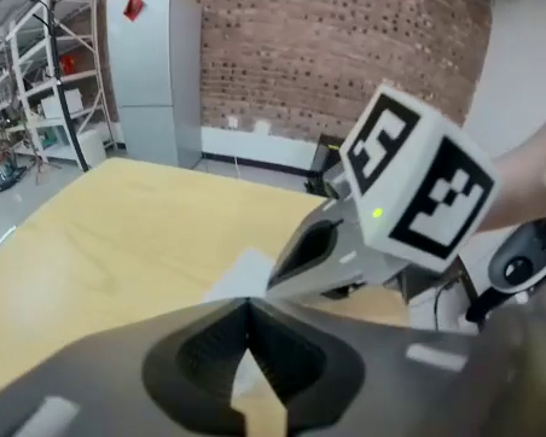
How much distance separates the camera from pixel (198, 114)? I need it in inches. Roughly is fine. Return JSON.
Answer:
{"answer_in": 56}
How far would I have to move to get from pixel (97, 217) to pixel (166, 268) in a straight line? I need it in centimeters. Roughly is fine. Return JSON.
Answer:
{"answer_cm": 15}
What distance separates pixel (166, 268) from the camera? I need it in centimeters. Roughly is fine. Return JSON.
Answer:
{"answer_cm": 18}
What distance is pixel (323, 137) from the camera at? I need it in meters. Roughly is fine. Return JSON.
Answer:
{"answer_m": 1.48}
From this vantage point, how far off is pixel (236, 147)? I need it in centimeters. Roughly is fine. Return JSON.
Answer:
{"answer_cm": 172}
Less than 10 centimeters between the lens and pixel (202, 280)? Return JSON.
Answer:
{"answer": false}
